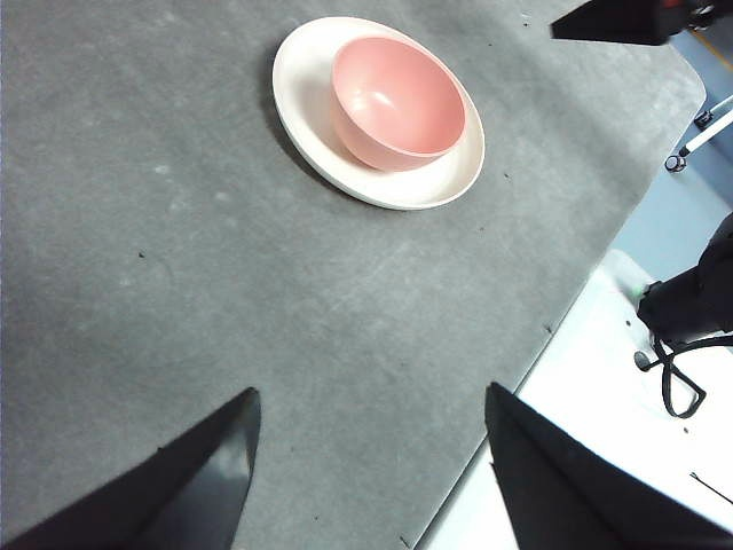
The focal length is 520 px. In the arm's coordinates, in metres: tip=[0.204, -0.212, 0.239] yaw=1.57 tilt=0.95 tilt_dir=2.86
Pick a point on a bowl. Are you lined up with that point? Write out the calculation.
Bowl: at (396, 102)
Going straight down, the gripper lands at: (241, 514)
Error right in the picture ≈ 0.093 m
Error up in the picture ≈ 0.346 m
Picture right, in the arm's axes = (cos(yaw), sin(yaw)) = (cos(1.57), sin(1.57)) = (0.001, 1.000)
Picture up, in the arm's axes = (-sin(yaw), cos(yaw)) = (-1.000, 0.001)
Move = error right × picture right + error up × picture up = 0.093 × (0.001, 1.000) + 0.346 × (-1.000, 0.001) = (-0.346, 0.093) m
Target = tip + move = (0.204, -0.212) + (-0.346, 0.093) = (-0.142, -0.119) m
Length of the move = √((-0.346)² + 0.093²) = 0.358 m
Lined up (within 0.02 m)? 0.358 ≥ 0.02, so no
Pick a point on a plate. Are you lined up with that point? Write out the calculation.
Plate: at (300, 93)
Going straight down, the gripper lands at: (241, 514)
Error right in the picture ≈ 0.006 m
Error up in the picture ≈ 0.330 m
Picture right, in the arm's axes = (cos(yaw), sin(yaw)) = (cos(1.57), sin(1.57)) = (0.001, 1.000)
Picture up, in the arm's axes = (-sin(yaw), cos(yaw)) = (-1.000, 0.001)
Move = error right × picture right + error up × picture up = 0.006 × (0.001, 1.000) + 0.330 × (-1.000, 0.001) = (-0.330, 0.006) m
Target = tip + move = (0.204, -0.212) + (-0.330, 0.006) = (-0.126, -0.206) m
Length of the move = √((-0.330)² + 0.006²) = 0.330 m
Lined up (within 0.02 m)? 0.330 ≥ 0.02, so no
